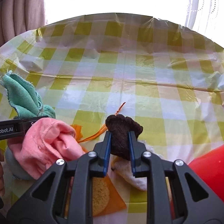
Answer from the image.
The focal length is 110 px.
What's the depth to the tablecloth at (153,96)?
8.6 in
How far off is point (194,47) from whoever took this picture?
9.3 in
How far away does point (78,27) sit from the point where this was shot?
10.8 in
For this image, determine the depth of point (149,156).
2.8 in
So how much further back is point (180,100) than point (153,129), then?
1.4 in
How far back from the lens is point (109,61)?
11.3 in
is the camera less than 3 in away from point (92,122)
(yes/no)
no
